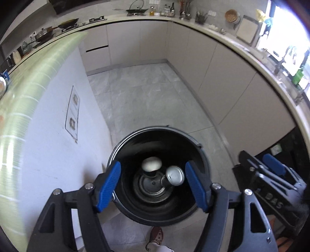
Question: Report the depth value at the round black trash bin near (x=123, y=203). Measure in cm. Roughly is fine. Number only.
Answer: 23

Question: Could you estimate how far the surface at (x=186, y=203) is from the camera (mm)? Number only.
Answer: 256

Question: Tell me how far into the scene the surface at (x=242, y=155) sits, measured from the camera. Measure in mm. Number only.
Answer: 126

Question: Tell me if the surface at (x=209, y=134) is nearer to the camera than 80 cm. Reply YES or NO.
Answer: NO.

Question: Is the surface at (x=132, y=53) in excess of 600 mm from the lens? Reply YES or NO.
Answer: YES.

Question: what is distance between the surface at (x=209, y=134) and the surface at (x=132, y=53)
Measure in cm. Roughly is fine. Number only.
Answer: 150

